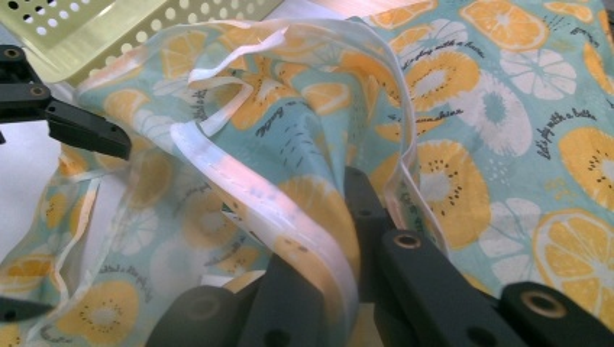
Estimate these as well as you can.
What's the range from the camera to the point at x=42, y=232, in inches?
9.7 inches.
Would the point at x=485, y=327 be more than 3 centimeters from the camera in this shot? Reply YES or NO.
YES.
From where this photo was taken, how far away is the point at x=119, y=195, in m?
0.256 meters.
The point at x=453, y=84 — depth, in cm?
18.4 centimeters.
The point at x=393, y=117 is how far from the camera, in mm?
166 millimeters.
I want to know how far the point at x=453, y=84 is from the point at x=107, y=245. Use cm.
26.3 centimeters.
